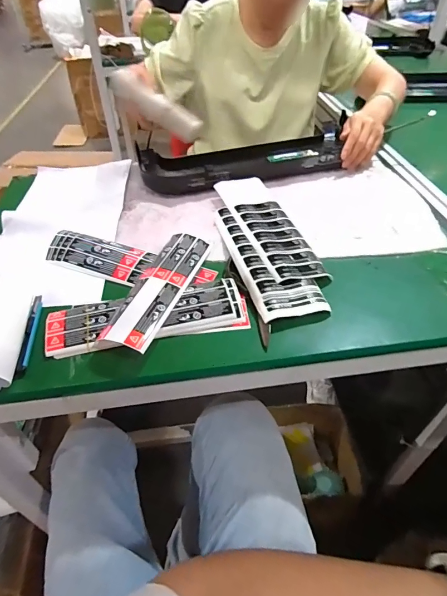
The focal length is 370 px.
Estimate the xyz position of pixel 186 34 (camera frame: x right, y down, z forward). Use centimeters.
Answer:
(-8.9, -63.2, 90.2)

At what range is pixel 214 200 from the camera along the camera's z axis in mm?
717

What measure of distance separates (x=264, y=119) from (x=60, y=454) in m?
0.918

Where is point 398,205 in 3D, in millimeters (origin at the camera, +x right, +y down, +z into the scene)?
(305, -161, 672)

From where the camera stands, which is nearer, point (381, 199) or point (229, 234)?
point (229, 234)

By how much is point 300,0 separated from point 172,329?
0.798 metres

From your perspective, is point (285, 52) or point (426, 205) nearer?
point (426, 205)

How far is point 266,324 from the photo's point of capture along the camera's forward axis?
483 mm

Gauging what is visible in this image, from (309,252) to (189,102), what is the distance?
67.2 centimetres

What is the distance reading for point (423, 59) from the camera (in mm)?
1549

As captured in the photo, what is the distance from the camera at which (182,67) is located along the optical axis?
0.943 meters

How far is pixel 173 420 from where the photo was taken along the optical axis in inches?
46.97

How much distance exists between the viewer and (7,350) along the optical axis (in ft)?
1.481

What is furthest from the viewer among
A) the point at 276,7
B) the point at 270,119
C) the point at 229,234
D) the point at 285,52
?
the point at 270,119

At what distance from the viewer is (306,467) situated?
1.128m

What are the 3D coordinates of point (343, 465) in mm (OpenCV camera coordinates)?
(348, 490, 1101)

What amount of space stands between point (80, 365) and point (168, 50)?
2.726 feet

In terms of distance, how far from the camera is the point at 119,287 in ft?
1.833

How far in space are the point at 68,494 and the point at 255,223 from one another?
0.505 m

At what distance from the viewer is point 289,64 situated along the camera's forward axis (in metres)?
0.948

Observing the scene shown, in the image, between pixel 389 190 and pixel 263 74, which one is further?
pixel 263 74

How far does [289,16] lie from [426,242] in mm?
617

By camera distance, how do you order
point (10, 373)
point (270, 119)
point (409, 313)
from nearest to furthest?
point (10, 373) → point (409, 313) → point (270, 119)
